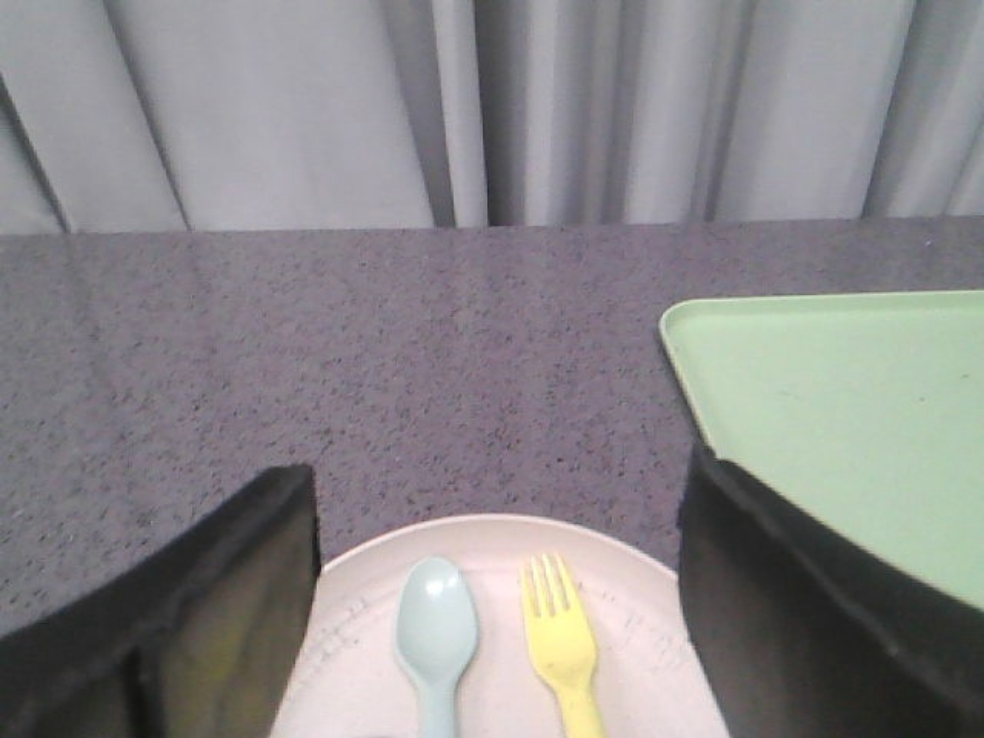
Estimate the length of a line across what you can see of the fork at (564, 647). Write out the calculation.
True size ≈ 2.6 cm
Opposite edges: (530, 652), (595, 643)
Apparent size = √((595 − 530)² + (652 − 643)²) = 66 px
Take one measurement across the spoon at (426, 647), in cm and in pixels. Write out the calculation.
True size ≈ 3.1 cm
Opposite edges: (395, 647), (475, 647)
Apparent size = 475 − 395 = 80 px
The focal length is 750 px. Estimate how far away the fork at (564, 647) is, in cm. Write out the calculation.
Distance = focal length × true size ÷ apparent size = 750 × 2.6 ÷ 66 = 29.5 cm
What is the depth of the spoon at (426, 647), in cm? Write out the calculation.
Distance = focal length × true size ÷ apparent size = 750 × 3.1 ÷ 80 = 29.1 cm
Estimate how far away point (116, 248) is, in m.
0.579
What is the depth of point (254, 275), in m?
0.543
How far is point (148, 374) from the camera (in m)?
0.449
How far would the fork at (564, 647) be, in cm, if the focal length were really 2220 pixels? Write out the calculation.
Distance = focal length × true size ÷ apparent size = 2220 × 2.6 ÷ 66 = 87.5 cm
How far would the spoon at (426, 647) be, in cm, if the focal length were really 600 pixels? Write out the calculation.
Distance = focal length × true size ÷ apparent size = 600 × 3.1 ÷ 80 = 23.2 cm
